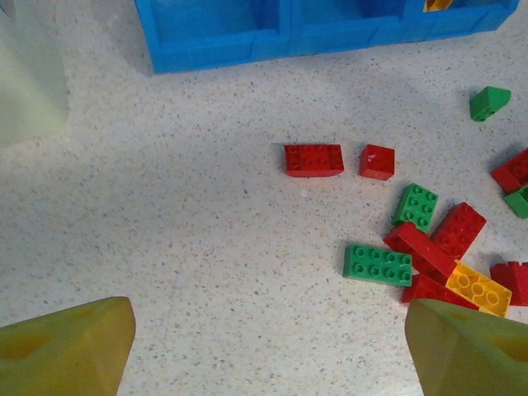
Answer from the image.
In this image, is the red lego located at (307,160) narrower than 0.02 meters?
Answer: No.
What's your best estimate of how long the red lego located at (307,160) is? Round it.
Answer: 0.06 meters.
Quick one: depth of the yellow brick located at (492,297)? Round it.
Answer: 0.32 meters.
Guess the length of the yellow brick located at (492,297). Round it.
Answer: 0.06 meters.
